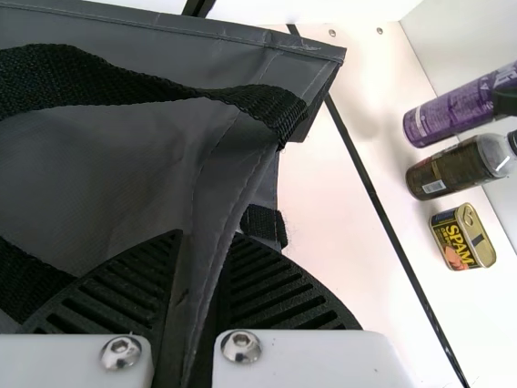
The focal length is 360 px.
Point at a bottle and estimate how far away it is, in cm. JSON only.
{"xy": [482, 159], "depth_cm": 47.7}
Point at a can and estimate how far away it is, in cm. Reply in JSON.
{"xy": [464, 242], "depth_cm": 53.3}
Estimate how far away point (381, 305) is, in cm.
47.9
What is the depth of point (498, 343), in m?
0.568
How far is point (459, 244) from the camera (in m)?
0.539
